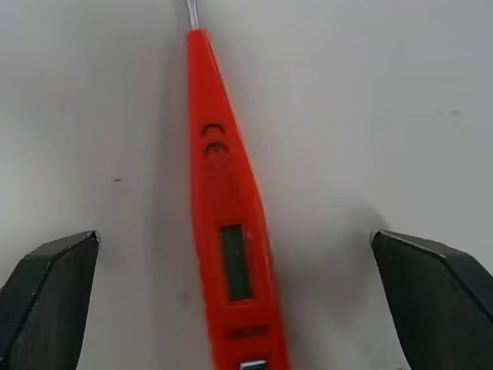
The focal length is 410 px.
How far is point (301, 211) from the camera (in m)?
0.102
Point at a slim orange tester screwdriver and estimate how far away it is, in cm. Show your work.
Position in the image: (229, 254)
Opposite edges: (194, 225), (262, 214)
Size in the image = √((262 − 194)² + (225 − 214)²) = 69 px
True size ≈ 1.6 cm
Distance = focal length × true size / size in the image = 410 × 1.6 / 69 = 9.5 cm
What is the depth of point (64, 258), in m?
0.079
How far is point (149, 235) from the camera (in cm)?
10.2
